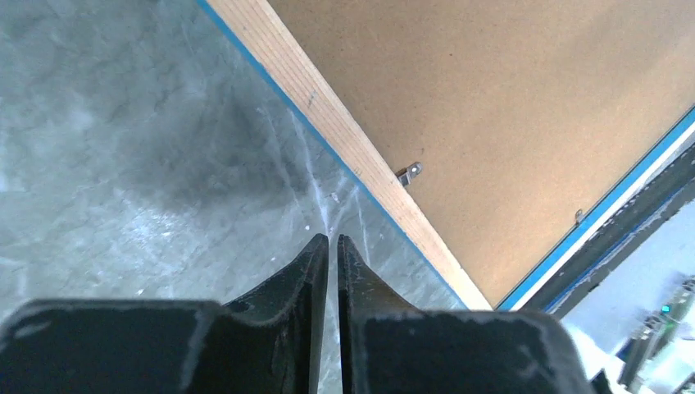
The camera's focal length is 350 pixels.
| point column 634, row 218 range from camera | 40.3cm |
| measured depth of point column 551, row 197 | 26.5cm |
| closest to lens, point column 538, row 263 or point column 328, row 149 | Point column 328, row 149 |
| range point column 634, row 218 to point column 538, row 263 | 19.2cm |
